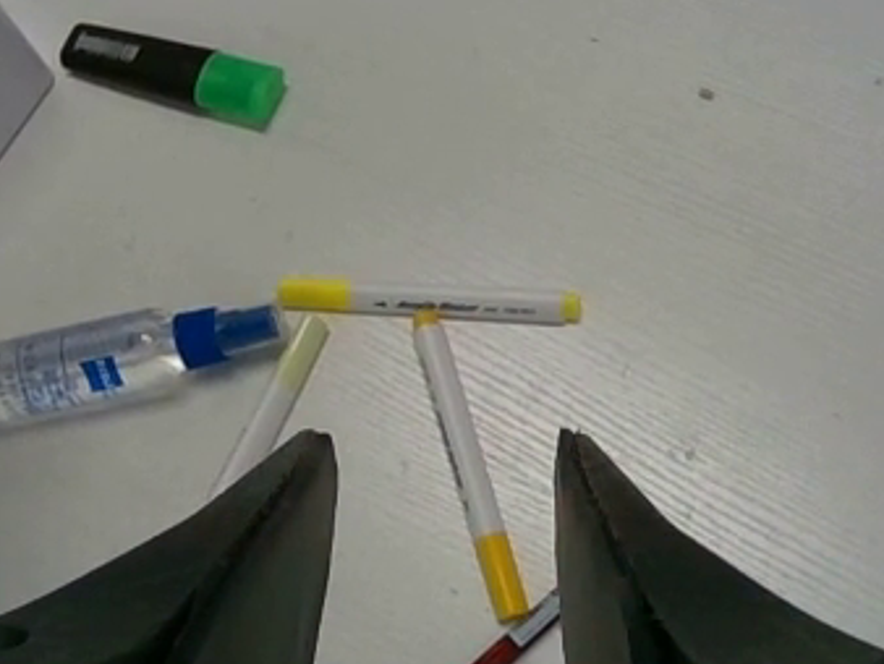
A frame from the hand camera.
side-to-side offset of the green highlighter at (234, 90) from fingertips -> 10.5 centimetres to the left
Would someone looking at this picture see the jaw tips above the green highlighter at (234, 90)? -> no
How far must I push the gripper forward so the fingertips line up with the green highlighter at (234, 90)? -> 28.1 centimetres
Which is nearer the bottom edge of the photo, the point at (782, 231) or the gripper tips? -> the gripper tips
